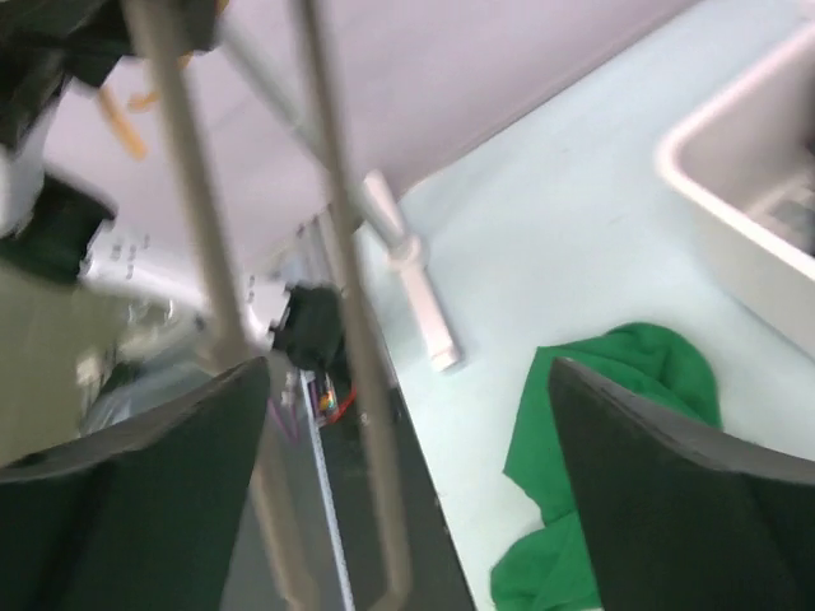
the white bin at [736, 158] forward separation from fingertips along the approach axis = 29 centimetres
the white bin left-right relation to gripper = right
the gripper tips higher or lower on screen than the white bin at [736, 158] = lower
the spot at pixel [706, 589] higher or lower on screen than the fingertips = lower
